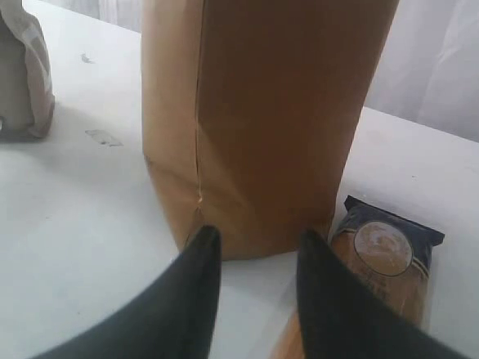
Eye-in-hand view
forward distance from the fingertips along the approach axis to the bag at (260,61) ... 16 centimetres
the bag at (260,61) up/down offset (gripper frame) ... 3 centimetres up
